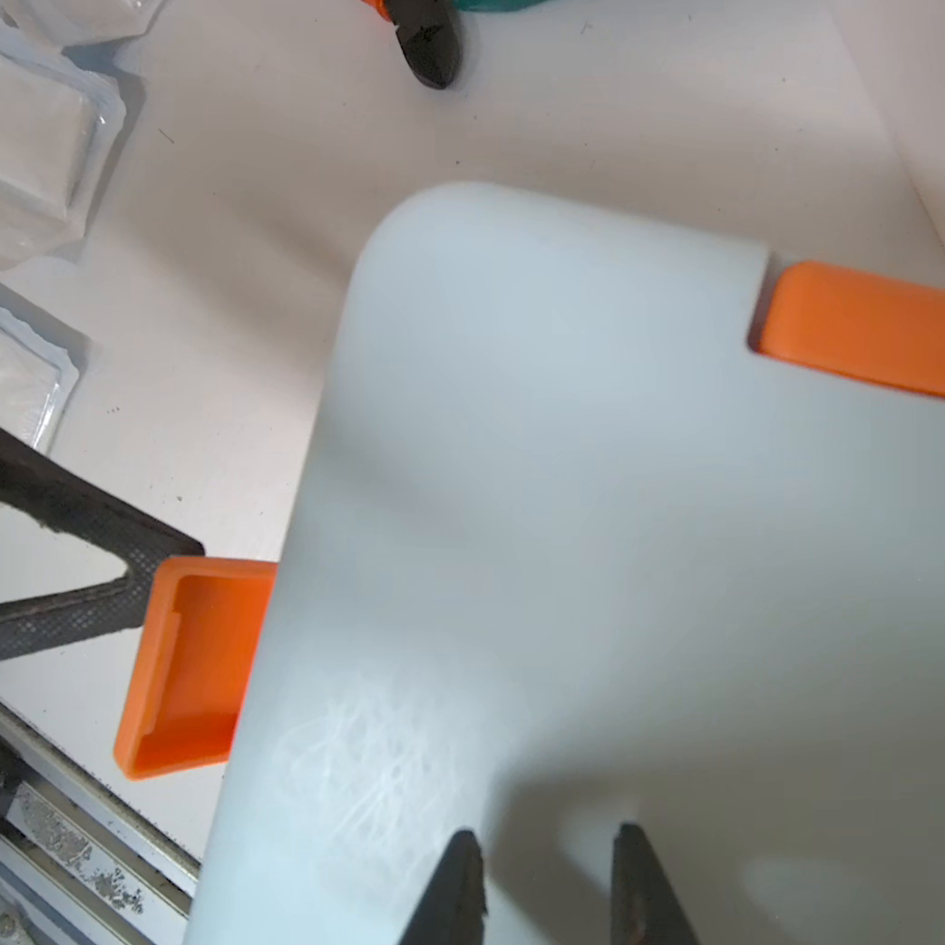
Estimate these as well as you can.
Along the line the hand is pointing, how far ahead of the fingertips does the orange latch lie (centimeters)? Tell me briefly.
The orange latch is 5.8 cm ahead.
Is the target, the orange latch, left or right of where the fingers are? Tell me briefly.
Going by the photo, left.
